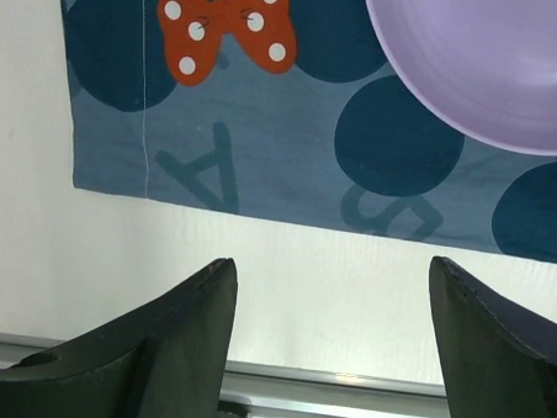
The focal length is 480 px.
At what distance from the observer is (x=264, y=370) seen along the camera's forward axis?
0.357 meters

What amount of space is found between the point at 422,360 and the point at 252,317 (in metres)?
0.122

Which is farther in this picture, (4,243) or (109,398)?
(4,243)

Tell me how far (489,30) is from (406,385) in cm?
24.0

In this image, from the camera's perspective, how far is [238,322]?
1.131ft

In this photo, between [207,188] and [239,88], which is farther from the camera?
[207,188]

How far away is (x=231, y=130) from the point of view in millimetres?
292

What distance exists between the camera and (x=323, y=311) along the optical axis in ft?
1.073

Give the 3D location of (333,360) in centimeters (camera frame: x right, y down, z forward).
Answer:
(3.9, 10.8, 34.0)

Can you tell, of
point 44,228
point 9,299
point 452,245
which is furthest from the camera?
point 9,299

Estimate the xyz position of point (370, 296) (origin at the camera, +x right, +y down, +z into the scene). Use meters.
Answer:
(0.061, 0.058, 0.315)

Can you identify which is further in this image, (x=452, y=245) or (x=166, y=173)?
(x=166, y=173)

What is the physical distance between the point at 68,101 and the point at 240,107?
0.110 m

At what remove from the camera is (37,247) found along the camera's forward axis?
0.357 m

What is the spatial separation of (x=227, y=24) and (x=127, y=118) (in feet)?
0.282

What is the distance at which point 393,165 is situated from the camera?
0.277 m

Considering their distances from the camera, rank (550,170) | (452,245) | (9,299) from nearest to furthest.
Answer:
(550,170) < (452,245) < (9,299)

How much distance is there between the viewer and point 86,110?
0.307 m

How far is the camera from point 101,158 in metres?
0.317

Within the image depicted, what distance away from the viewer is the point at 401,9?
0.235m

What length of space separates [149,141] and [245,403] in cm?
20.9

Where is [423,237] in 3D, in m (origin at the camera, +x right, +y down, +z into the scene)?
(0.089, 0.018, 0.290)

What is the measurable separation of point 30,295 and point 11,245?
41mm
